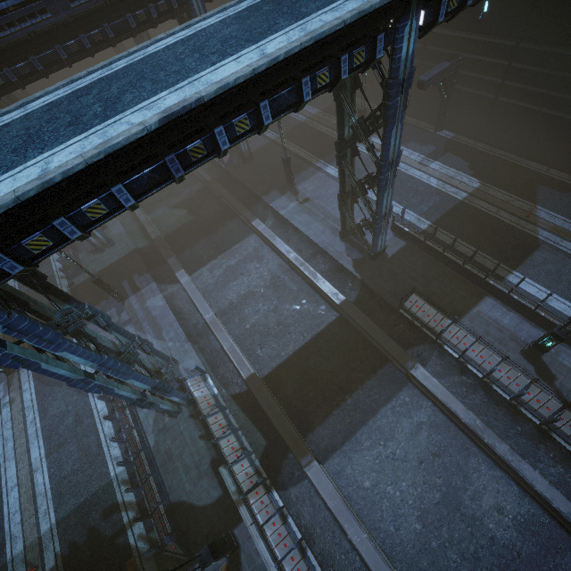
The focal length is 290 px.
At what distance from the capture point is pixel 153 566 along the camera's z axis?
37.6 ft

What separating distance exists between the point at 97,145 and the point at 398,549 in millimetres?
16225

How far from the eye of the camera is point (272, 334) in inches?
674

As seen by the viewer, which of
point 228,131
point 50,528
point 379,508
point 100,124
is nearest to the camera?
point 100,124

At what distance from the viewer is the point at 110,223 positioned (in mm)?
24297

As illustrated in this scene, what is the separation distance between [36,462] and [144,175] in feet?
55.8

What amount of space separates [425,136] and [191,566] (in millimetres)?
29534

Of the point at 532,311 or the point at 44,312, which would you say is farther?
the point at 532,311

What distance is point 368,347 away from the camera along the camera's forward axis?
51.2 feet

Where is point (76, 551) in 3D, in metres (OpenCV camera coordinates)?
(-8.94, 11.38, 12.20)

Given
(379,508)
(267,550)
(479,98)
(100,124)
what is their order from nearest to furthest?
1. (100,124)
2. (267,550)
3. (379,508)
4. (479,98)

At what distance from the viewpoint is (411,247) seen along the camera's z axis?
1725 centimetres

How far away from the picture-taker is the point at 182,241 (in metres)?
23.0

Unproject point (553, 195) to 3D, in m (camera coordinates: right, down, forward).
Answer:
(16.27, -5.44, 17.33)

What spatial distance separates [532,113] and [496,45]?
456 cm

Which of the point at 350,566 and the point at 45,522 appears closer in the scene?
the point at 350,566

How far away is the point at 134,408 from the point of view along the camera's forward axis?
1496 cm

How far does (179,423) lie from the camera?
14.3m

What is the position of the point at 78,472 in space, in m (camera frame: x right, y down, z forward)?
(-10.12, 9.11, 13.92)

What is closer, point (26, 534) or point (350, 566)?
point (350, 566)

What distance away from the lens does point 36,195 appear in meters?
5.61

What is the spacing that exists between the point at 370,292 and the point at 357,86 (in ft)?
32.7

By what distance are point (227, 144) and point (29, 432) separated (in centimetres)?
1896
